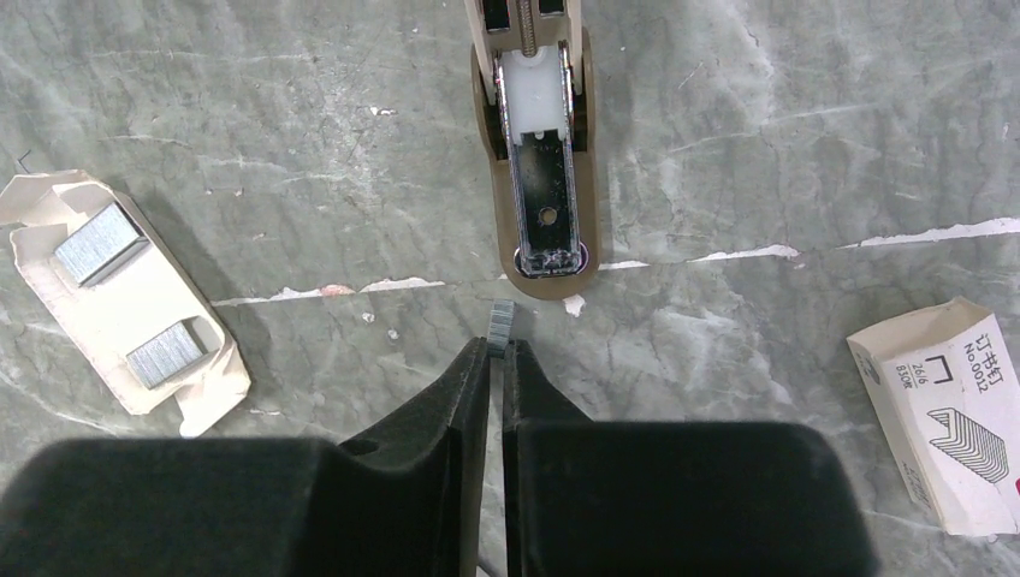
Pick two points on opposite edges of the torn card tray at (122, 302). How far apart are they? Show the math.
True span ~ 8.3 cm
Opposite edges: (29, 174), (214, 422)
Span in pixels = sqrt((214 - 29)**2 + (422 - 174)**2) = 309 px
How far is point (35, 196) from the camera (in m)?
0.144
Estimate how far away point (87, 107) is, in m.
0.151
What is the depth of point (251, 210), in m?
0.153
